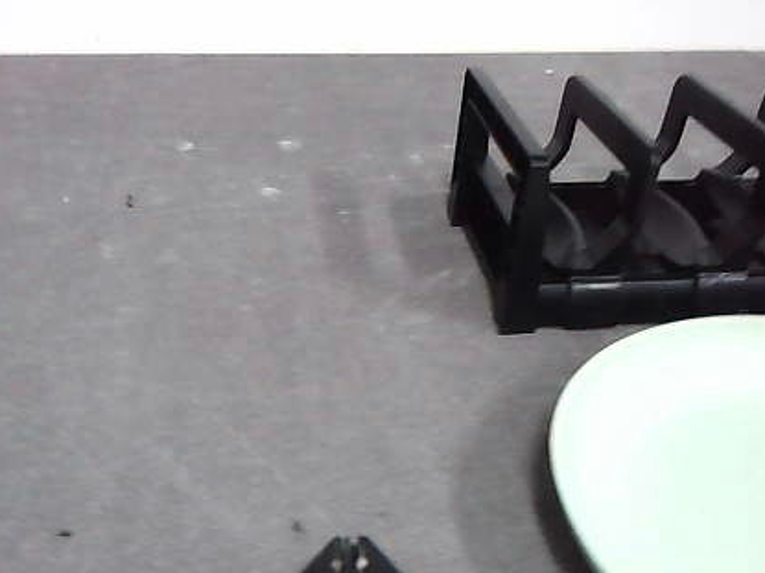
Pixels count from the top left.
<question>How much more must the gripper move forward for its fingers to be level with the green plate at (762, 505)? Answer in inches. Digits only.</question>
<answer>5.4</answer>
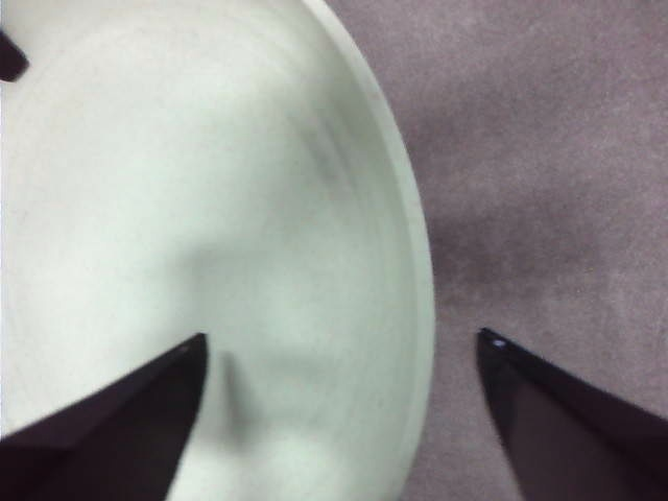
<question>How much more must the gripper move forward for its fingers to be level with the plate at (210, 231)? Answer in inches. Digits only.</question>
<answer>0.9</answer>
